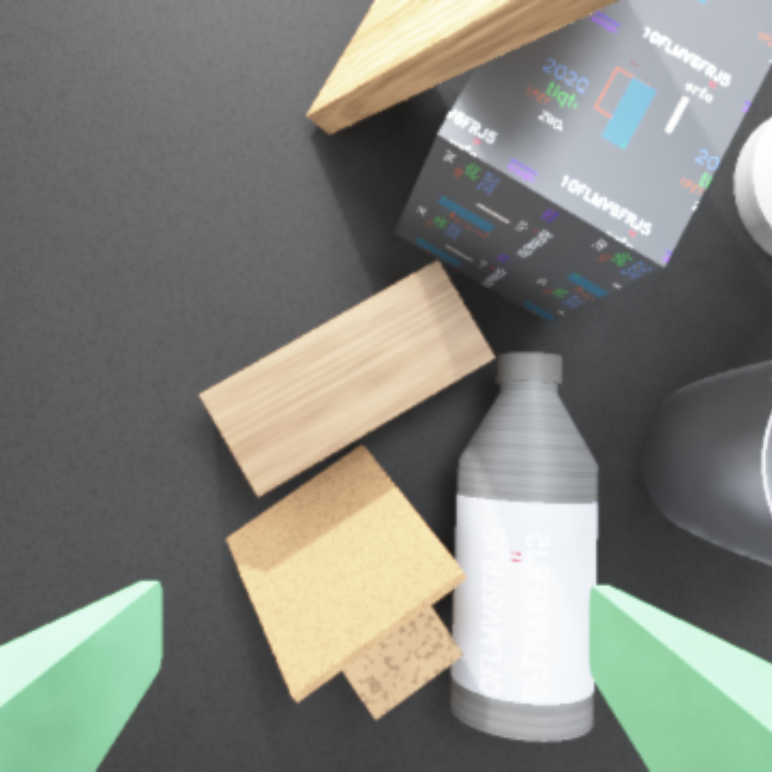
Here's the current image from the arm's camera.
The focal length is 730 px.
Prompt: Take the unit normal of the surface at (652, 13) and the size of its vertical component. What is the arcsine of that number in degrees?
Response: 90

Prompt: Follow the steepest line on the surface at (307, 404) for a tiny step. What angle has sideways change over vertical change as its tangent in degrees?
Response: 90

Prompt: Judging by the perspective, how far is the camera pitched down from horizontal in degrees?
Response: 83

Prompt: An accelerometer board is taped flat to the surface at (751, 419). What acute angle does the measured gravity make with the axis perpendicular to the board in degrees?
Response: 90

